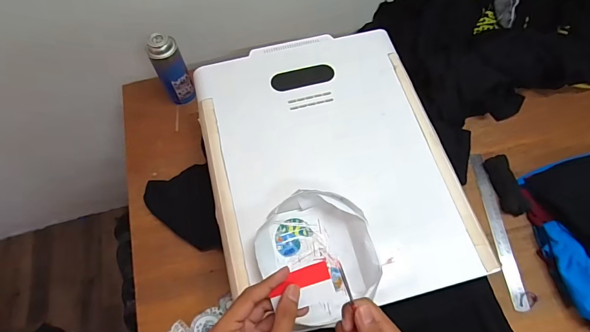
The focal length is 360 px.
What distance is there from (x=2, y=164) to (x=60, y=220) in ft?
1.091

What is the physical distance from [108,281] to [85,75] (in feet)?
3.473

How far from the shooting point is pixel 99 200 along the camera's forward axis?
6.051ft

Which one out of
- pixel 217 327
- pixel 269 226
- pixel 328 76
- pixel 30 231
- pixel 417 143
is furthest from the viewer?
pixel 30 231

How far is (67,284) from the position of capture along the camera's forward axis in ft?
4.717

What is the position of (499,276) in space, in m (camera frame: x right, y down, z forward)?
(0.390, 0.209, 0.683)

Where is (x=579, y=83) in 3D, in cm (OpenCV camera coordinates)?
(68.5, -19.9, 86.3)

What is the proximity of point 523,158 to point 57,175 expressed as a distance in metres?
1.855

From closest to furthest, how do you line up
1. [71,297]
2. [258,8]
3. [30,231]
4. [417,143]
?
[417,143] → [258,8] → [71,297] → [30,231]

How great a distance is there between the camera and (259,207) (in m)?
0.583

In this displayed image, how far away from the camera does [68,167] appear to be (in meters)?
1.723

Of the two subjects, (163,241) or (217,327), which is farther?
(163,241)

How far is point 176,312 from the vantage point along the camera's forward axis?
25.99 inches

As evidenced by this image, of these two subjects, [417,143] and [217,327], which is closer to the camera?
[217,327]

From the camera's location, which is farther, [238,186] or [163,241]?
[163,241]

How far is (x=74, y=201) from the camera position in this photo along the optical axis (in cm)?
174.7

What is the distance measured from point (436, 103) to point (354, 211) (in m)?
0.404

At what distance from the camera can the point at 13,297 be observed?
143.5cm

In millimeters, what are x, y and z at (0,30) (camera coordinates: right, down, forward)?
(-1244, -574, 1517)

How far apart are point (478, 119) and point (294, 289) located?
2.239 ft

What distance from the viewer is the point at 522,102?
2.800 feet

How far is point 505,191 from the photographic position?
2.472ft
